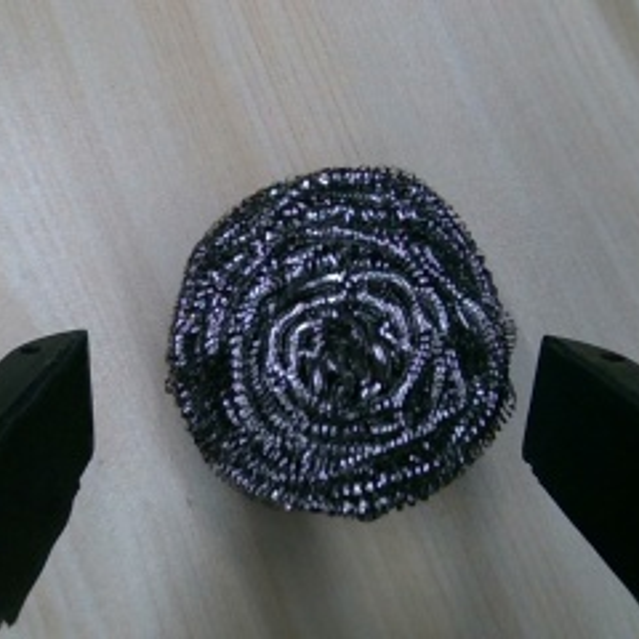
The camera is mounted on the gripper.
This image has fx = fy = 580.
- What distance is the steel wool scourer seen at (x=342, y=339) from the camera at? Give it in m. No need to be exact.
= 0.09
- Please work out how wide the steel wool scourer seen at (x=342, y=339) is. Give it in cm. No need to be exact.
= 5
